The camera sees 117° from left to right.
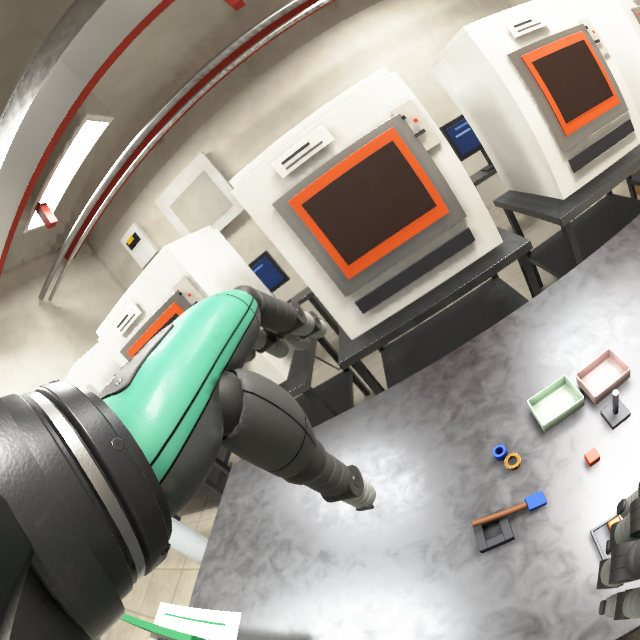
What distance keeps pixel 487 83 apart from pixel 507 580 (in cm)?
200.0

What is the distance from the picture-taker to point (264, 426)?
96 mm

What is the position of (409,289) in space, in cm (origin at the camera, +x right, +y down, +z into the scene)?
(45.7, -15.6, 155.7)

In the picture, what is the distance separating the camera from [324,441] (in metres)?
1.180

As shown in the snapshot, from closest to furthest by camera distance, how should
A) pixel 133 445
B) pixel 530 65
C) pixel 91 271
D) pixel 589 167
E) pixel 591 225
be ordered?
pixel 133 445, pixel 530 65, pixel 589 167, pixel 591 225, pixel 91 271

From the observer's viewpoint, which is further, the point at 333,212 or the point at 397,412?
the point at 333,212

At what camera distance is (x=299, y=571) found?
719mm

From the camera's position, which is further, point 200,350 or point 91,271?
point 91,271

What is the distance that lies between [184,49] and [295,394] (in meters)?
3.758

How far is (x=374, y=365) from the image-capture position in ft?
10.016

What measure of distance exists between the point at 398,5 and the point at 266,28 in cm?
207.6

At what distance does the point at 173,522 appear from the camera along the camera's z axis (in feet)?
6.837

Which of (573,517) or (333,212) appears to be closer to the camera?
(573,517)

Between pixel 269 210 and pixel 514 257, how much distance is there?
1.245 meters

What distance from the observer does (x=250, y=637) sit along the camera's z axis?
0.564 metres

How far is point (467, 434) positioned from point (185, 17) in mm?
3867

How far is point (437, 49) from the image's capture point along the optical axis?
307.6 centimetres

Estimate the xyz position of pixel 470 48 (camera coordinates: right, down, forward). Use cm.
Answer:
(75.9, -136.9, 103.1)

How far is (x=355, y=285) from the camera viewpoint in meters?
1.552

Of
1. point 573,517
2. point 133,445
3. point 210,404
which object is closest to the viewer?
point 133,445

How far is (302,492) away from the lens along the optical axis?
101.2 centimetres

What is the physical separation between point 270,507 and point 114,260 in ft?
17.921

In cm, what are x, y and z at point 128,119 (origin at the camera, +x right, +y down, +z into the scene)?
(-239.1, -250.3, 284.6)
